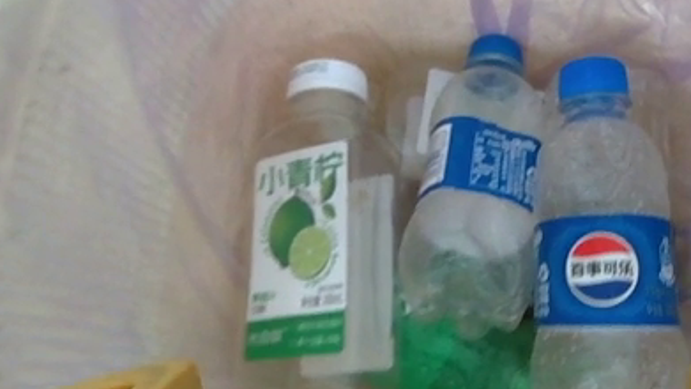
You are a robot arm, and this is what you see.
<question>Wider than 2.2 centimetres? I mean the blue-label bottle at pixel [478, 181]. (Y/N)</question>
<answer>Y</answer>
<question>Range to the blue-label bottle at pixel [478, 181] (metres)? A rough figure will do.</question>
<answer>0.30 metres</answer>
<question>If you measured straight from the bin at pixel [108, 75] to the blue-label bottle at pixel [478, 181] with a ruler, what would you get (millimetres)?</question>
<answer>152 millimetres</answer>
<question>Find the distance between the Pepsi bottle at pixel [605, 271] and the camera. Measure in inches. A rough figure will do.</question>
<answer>10 inches</answer>
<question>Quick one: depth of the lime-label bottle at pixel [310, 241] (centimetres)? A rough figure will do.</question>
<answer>31 centimetres</answer>
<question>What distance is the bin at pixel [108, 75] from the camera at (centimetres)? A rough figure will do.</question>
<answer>23 centimetres</answer>
